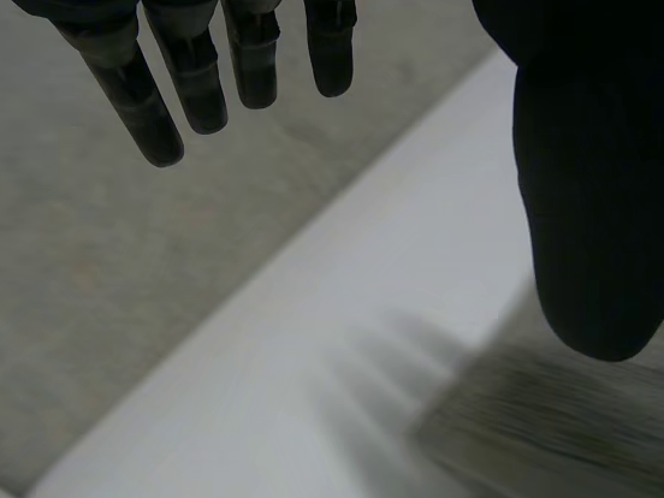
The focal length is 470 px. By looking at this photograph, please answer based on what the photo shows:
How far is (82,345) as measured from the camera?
2.010ft

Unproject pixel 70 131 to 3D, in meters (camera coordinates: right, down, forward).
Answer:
(-0.309, -0.138, 0.568)

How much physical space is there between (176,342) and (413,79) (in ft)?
1.667

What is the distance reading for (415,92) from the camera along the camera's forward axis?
0.706 meters

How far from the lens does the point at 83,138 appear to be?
0.573 m

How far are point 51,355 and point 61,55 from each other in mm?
363

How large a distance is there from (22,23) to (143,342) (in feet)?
1.307

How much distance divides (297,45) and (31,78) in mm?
318

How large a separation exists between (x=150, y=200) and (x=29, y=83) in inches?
7.07

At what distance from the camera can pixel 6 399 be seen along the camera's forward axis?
0.595 m

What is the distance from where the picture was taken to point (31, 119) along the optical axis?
0.553 metres

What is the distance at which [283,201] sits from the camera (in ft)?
2.190

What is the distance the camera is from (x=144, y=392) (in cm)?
58.3

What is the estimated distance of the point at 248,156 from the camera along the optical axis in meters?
0.642

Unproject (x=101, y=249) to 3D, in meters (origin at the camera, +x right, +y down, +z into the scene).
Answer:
(-0.290, 0.001, 0.601)

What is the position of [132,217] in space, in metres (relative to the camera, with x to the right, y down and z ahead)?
(-0.252, -0.040, 0.606)

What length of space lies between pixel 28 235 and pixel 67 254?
0.047 meters

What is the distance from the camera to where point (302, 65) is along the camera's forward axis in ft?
2.113
